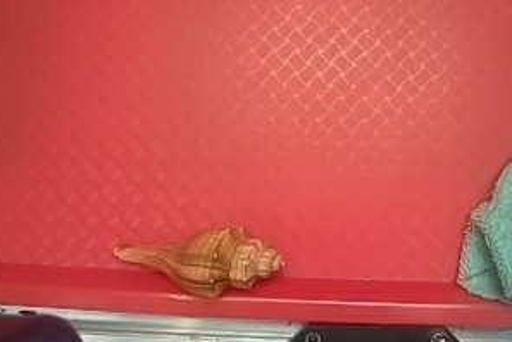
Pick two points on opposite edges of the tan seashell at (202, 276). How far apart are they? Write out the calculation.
Physical size ≈ 3.0 cm
Opposite edges: (195, 237), (207, 298)
Size in the image = sqrt((207 - 195)^2 + (298 - 237)^2) = 62 px
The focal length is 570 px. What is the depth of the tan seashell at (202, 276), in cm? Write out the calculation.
Depth = focal length * physical size / size in the image = 570 * 3.0 / 62 = 27.6 cm
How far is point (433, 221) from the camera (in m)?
0.29
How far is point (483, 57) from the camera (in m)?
0.30
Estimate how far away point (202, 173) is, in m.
0.30
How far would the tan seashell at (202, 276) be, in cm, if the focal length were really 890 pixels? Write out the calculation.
Depth = focal length * physical size / size in the image = 890 * 3.0 / 62 = 43.1 cm
